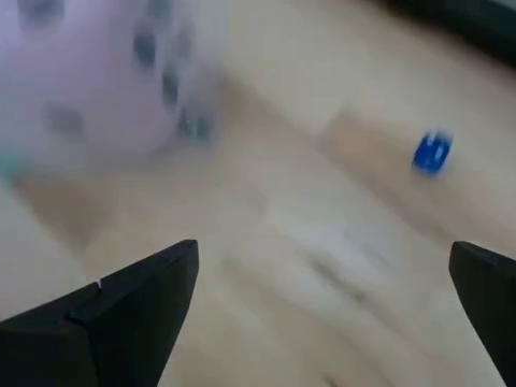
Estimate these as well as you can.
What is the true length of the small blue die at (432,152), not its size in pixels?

0.02 meters

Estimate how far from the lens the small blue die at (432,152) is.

0.16 meters

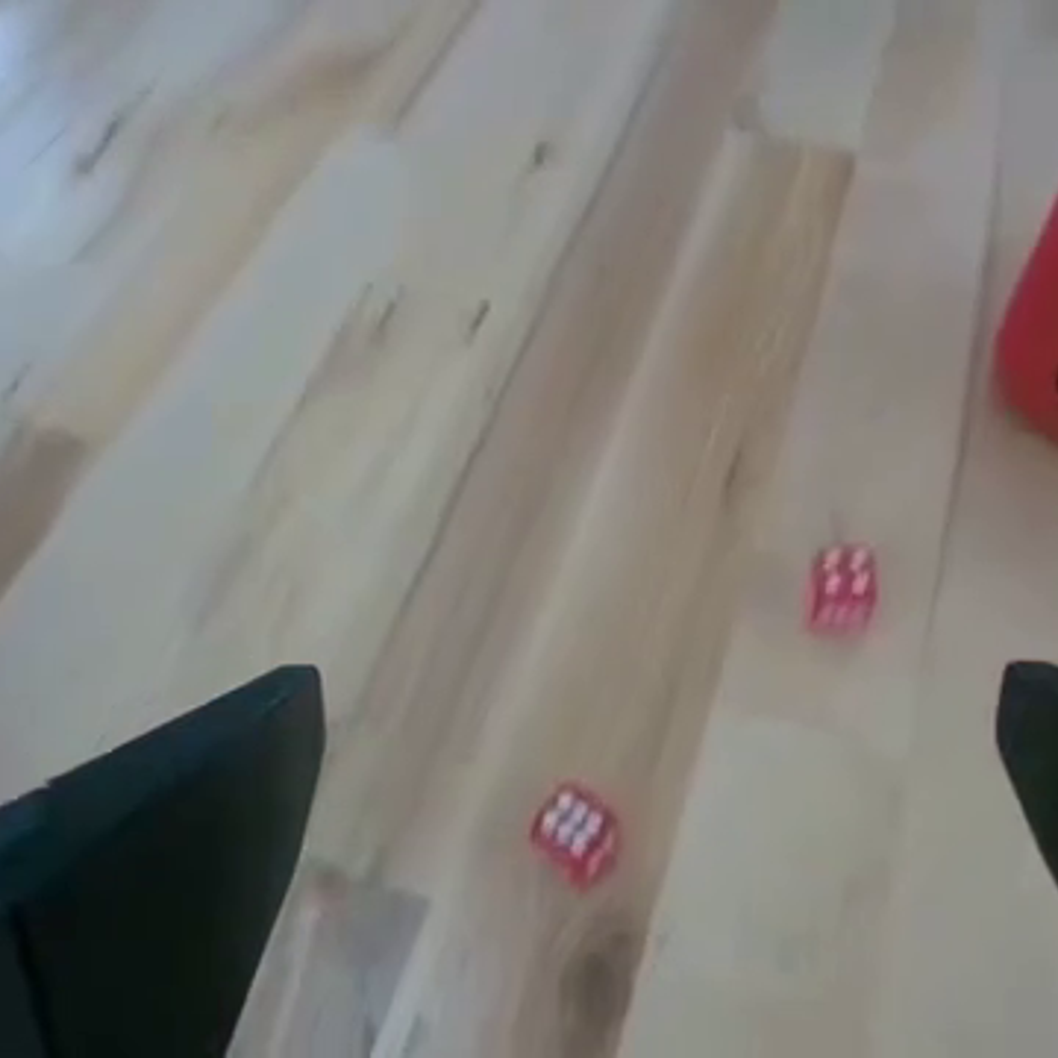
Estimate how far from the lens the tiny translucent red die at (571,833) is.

0.19 meters

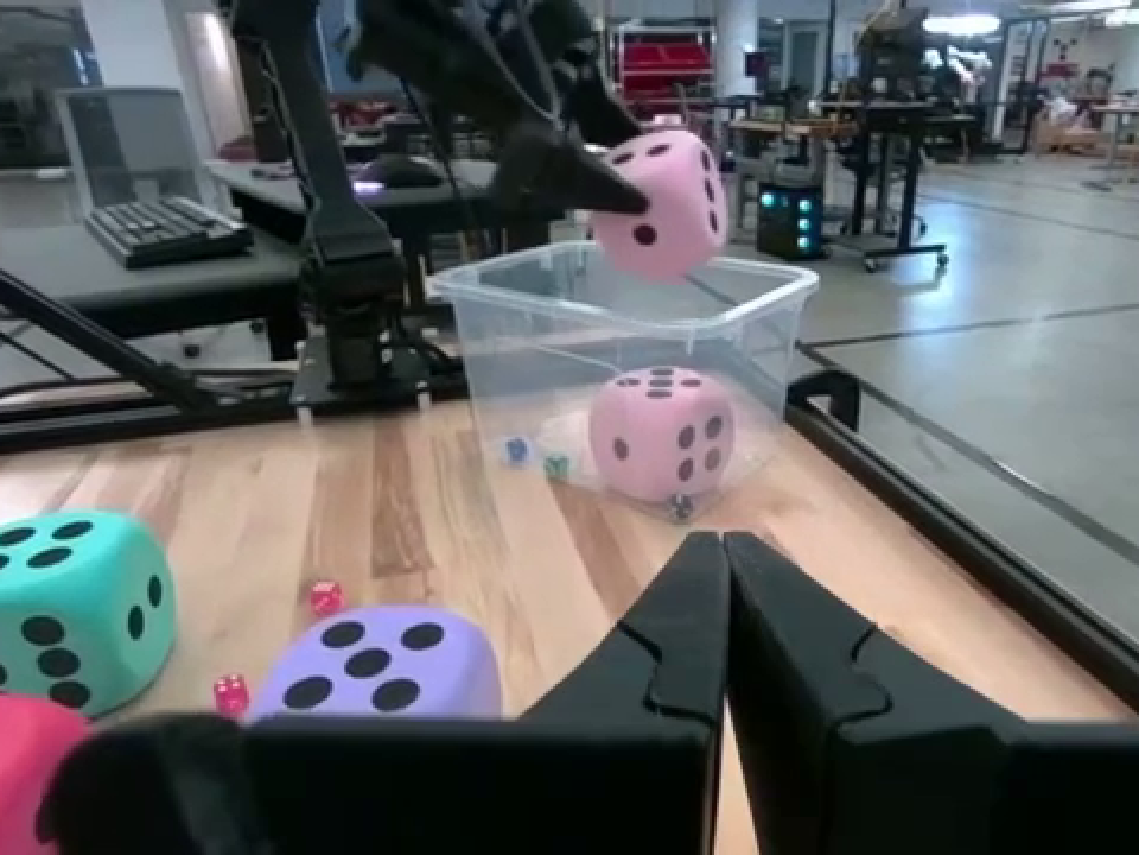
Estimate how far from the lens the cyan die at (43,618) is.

0.35 meters

